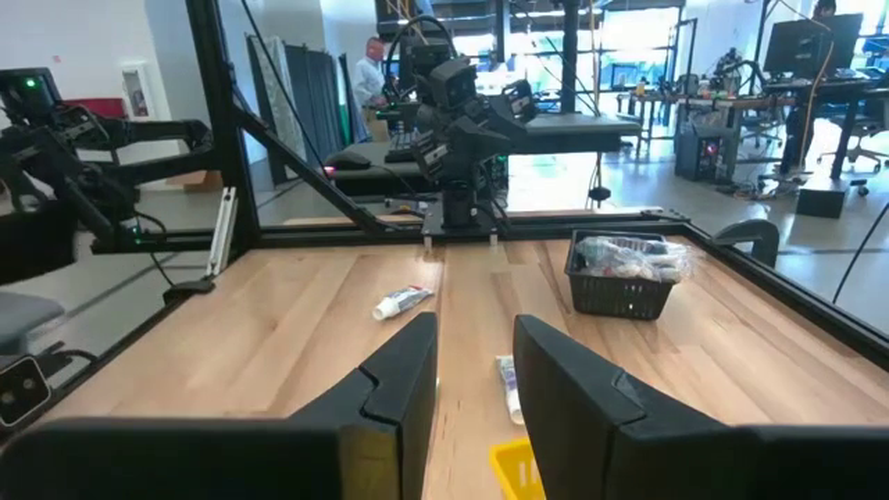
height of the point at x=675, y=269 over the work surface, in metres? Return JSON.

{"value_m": 0.067}

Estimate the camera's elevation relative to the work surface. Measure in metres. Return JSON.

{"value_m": 0.254}

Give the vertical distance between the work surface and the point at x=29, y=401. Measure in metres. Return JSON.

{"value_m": 0.021}

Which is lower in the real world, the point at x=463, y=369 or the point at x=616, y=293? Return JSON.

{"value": "point at x=463, y=369"}

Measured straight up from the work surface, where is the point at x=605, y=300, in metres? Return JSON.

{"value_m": 0.023}

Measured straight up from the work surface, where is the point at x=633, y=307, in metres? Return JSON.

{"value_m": 0.018}

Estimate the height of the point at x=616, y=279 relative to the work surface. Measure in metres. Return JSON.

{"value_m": 0.051}

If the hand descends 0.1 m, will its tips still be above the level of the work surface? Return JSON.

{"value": true}

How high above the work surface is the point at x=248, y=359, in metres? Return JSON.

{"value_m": 0.000}

